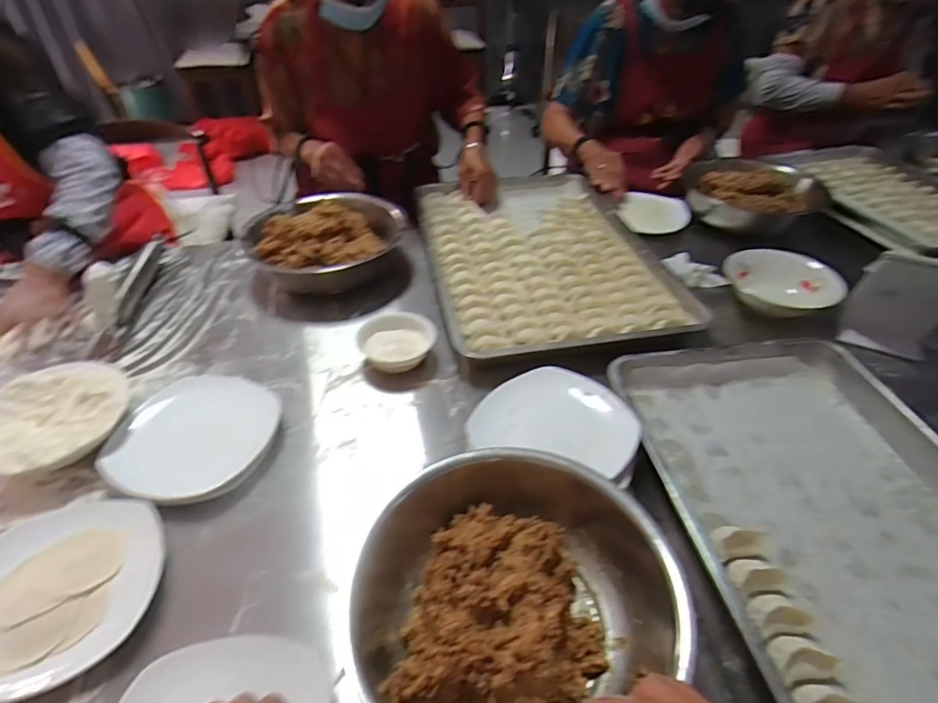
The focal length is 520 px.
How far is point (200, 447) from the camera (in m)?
0.603
